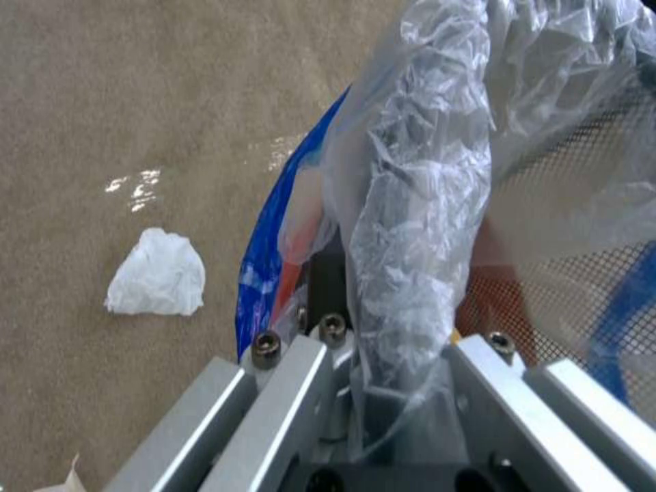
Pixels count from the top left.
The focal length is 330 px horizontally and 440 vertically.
Prompt: Compute the depth of the white tissue seen at x=157, y=281 in camera coordinates. Tell me briefly.
Response: Depth: 41.1 cm.

Prompt: what's the gap in depth from the point at x=553, y=67 to the point at x=618, y=117
Tell me briefly.
Response: Around 2.2 cm, I think.

Prompt: Does the point at x=126, y=219 lie beyond 72 cm of the camera? Write 1 for yes and 0 for no.
Response: 0

Prompt: Looking at this photo, what's the depth of the point at x=637, y=203? Answer in a sentence.
Response: It's about 16.8 cm away.

Prompt: Estimate how far from the lens the point at x=130, y=277 is. Answer in a sentence.
Response: The depth is 39.0 cm.

Prompt: Checking: how far is the point at x=5, y=166 from my camera right now? Tell me briefly.
Response: About 40.0 cm from the camera.

Prompt: what depth is the point at x=280, y=65 at
Tell me briefly.
Response: Depth: 64.9 cm.

